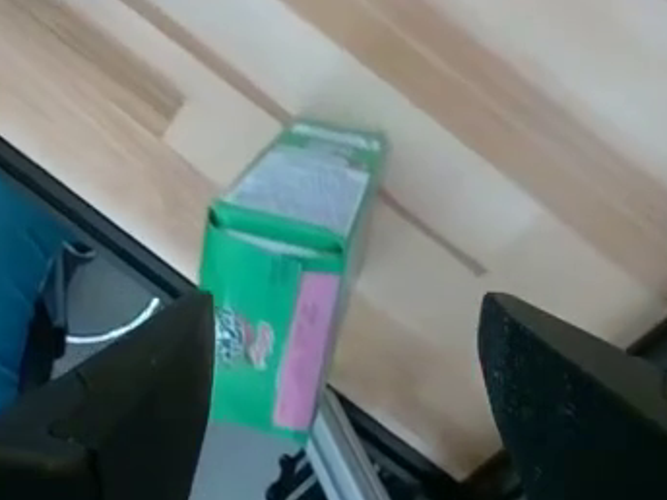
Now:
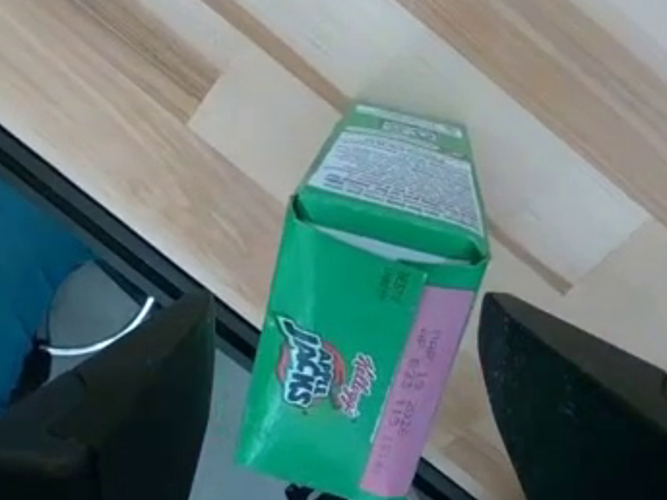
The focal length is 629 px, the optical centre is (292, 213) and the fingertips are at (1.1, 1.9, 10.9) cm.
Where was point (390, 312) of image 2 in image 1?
[280, 292]
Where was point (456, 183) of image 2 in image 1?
[347, 192]
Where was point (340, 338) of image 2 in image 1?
[246, 310]
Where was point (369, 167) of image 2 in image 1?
[276, 183]
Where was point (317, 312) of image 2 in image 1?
[229, 292]
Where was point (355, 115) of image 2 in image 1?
[289, 134]
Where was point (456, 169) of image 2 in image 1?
[353, 180]
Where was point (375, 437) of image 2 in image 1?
[278, 383]
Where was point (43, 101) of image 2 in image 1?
[40, 120]
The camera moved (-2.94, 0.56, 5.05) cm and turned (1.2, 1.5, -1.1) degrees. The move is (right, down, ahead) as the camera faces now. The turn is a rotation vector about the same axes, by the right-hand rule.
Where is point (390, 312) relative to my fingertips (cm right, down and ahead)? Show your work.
Same point in image 1: (280, 292)
Lens distortion: small
Without the rotation = (280, 292) rotated by (-1.2, -1.5, 1.1) degrees = (262, 305)
Parallax in x = 262 − 390 = -128 px
Pixels from centre = 262 − 292 = -30 px
Depth = (focal length × move right − pixels from centre × move ahead) ÷ parallax = (629 × (-2.94) − (-30) × 5.05) ÷ (-128) = (-1849.26 − (-151.5)) ÷ (-128) = -1697.76 ÷ (-128) = 13.3 cm
Right of the camera = (x − centre x) × depth ÷ focal length = (390 − 292) × 13.3 ÷ 629 = 2.1 cm
Down from the camera = (y − centre y) × depth ÷ focal length = (312 − 213) × 13.3 ÷ 629 = 2.1 cm
From the fingertips = (right, down, depth) − fingertips = (2.1, 2.1, 13.3) − (1.1, 1.9, 10.9) = (1.0, 0.2, 2.4) cm
Between the fingers? no
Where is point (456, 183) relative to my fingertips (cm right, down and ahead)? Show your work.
Same point in image 1: (347, 192)
Lens distortion: small
Without the rotation = (347, 192) rotated by (-1.2, -1.5, 1.1) degrees = (331, 206)
Parallax in x = 331 − 456 = -125 px
Pixels from centre = 331 − 292 = 39 px
Depth = (focal length × move right − pixels from centre × move ahead) ÷ parallax = (629 × (-2.94) − 39 × 5.05) ÷ (-125) = (-1849.26 − 196.95) ÷ (-125) = -2046.21 ÷ (-125) = 16.4 cm
Right of the camera = (x − centre x) × depth ÷ focal length = (456 − 292) × 16.4 ÷ 629 = 4.3 cm
Down from the camera = (y − centre y) × depth ÷ focal length = (183 − 213) × 16.4 ÷ 629 = -0.8 cm
From the fingertips = (right, down, depth) − fingertips = (4.3, -0.8, 16.4) − (1.1, 1.9, 10.9) = (3.2, -2.7, 5.5) cm
Between the fingers? no
